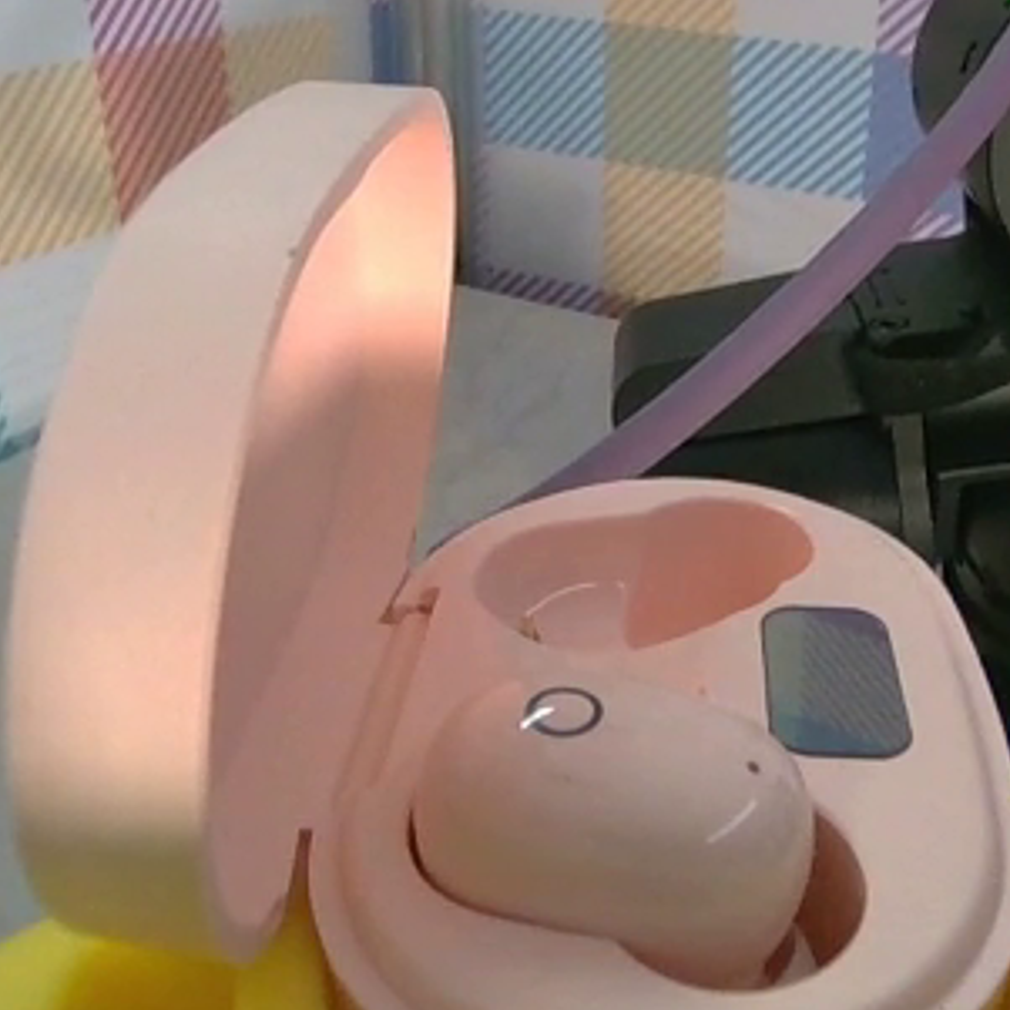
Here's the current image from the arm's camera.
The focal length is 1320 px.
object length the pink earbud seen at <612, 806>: 20 mm
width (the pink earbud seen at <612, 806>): 13 mm
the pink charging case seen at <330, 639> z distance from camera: 87 mm
